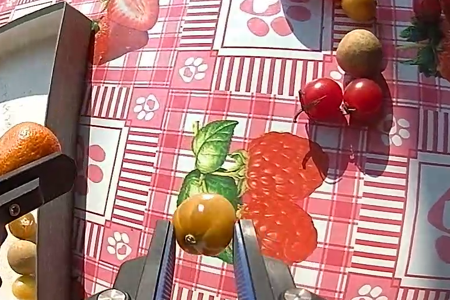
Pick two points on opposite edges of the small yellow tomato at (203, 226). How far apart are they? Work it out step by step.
Real size: about 2.2 cm
Endpoints: (200, 254), (207, 193)
Size in the image = sqrt((207 - 200)^2 + (254 - 193)^2) = 61 px
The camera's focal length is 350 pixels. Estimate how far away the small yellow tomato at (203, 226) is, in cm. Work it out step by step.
Distance = focal length * real size / size in the image = 350 * 2.2 / 61 = 12.6 cm
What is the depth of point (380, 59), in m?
0.170
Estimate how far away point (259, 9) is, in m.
0.219
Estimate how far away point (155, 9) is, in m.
0.251
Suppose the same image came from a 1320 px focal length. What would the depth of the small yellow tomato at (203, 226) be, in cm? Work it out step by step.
Distance = focal length * real size / size in the image = 1320 * 2.2 / 61 = 47.6 cm
